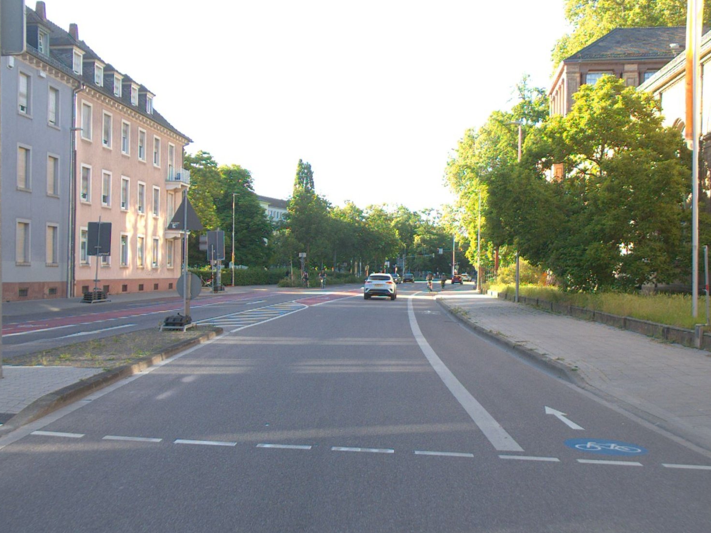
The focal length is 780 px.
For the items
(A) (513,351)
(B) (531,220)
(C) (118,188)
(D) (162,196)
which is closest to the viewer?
(A) (513,351)

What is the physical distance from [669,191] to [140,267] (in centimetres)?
3637

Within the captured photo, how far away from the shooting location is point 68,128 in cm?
4156

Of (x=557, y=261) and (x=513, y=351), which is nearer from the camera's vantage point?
(x=513, y=351)

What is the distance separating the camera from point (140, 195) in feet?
170

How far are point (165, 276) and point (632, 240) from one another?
38.7 metres

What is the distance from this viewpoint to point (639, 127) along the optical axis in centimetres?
3002

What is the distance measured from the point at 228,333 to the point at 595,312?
1191cm

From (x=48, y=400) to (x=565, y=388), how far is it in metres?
7.15

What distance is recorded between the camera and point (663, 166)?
24.6 m

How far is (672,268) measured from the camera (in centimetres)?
2619

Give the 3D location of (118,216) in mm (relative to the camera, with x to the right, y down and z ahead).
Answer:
(-14739, -3000, 48379)

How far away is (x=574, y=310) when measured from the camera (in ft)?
89.3

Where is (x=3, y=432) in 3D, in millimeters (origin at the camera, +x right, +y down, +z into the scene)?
(-3130, 1407, 6867)

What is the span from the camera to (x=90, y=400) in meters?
8.69

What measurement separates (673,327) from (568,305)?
10920 mm

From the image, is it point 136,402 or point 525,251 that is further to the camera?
point 525,251

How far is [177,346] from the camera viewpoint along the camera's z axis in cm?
1388

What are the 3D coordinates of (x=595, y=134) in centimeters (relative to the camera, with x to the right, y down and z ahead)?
(913, -478, 3005)

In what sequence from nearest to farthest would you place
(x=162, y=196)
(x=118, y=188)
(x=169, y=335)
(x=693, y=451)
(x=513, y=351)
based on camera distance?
(x=693, y=451) < (x=169, y=335) < (x=513, y=351) < (x=118, y=188) < (x=162, y=196)

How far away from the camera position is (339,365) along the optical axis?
1297 centimetres

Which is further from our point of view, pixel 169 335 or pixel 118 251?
pixel 118 251

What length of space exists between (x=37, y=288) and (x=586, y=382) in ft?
107
